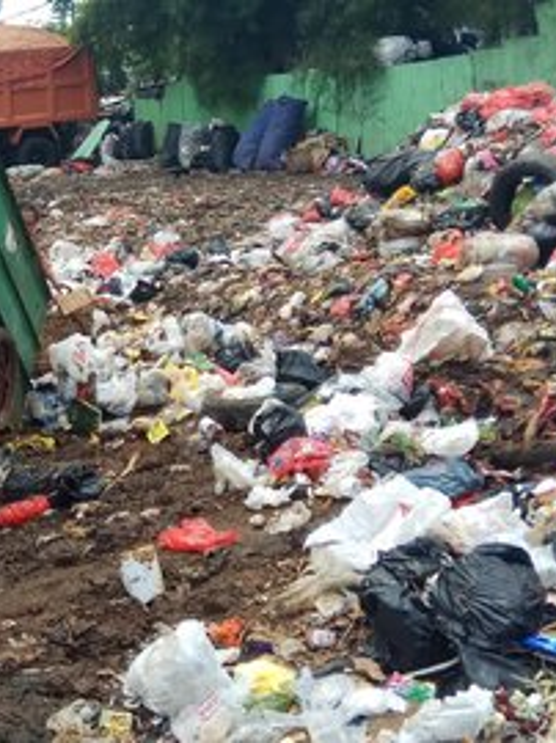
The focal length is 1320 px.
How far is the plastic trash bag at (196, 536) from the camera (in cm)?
494.1
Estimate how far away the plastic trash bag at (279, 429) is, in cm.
584.4
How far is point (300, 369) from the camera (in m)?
6.789
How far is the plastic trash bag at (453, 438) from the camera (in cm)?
533.2
